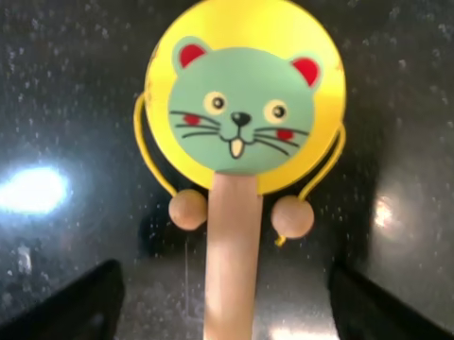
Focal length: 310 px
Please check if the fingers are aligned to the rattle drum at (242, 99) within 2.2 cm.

no

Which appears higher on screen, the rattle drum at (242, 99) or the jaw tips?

the rattle drum at (242, 99)

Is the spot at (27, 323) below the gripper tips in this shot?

yes

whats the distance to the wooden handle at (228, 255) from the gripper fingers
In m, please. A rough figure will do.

0.02

